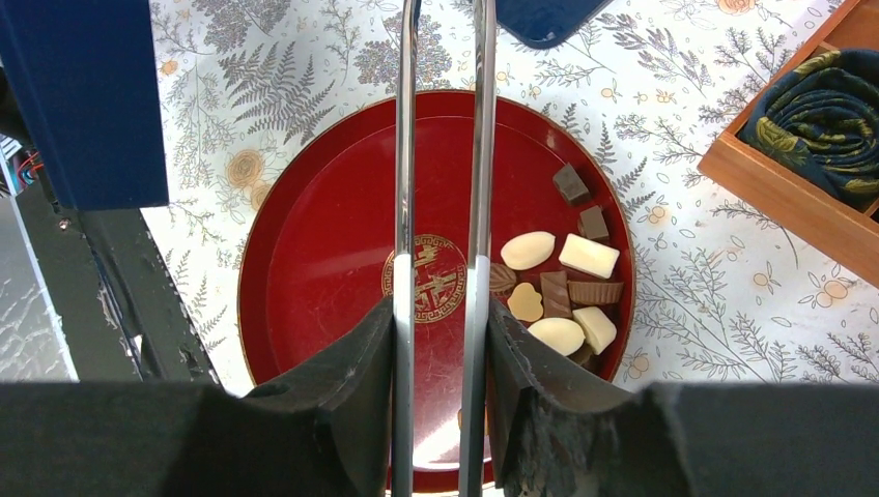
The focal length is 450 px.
Q1. To move the box at pixel x=841, y=228 toward the frame edge it is already nearest, should the wrist yaw right or left?
A1. Left.

Q2. If I pad the canvas so the chocolate at pixel x=572, y=188 ends up centred, which side needs no padding, left or right?
A2. Left.

Q3. To approach the chocolate at pixel x=572, y=188 from its side facing away from the gripper, should you come in from the left or right, in the camera's view?
A3. Right.

